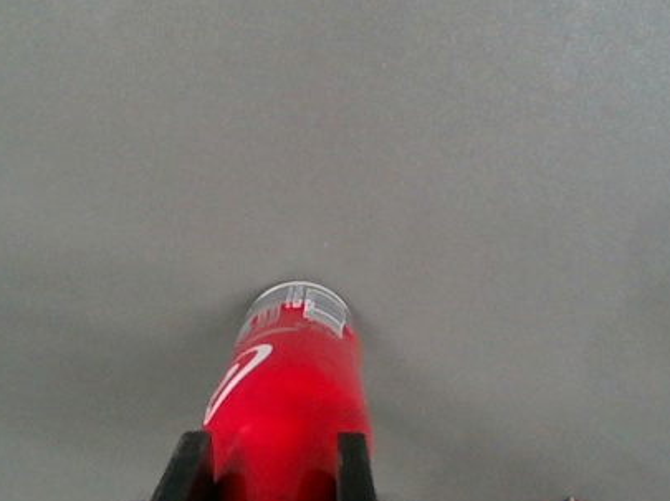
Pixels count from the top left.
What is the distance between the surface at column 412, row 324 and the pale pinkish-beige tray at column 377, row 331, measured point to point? I can't tell, because I don't see any pale pinkish-beige tray.
Find the coke bottle. Give the pixel, then the depth in inches. column 285, row 422, 6.7in
How far from the surface at column 184, row 209 is the surface at column 449, row 55? Approximately 5.4in
